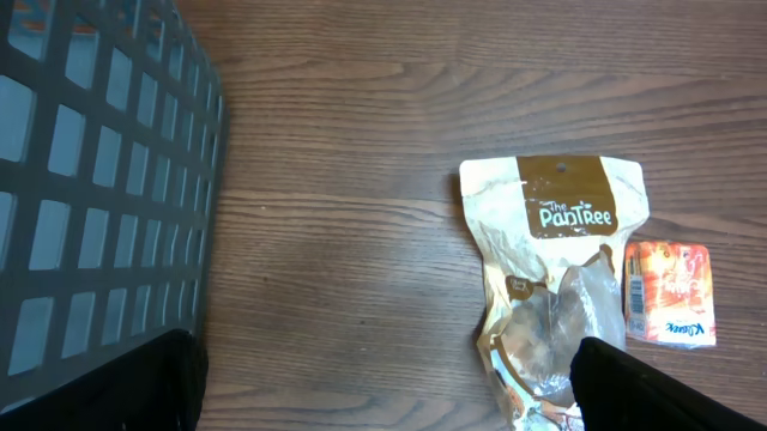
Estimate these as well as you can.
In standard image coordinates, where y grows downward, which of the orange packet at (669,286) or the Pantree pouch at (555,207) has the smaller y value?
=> The Pantree pouch.
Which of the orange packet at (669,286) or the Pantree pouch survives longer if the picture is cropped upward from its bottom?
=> The Pantree pouch.
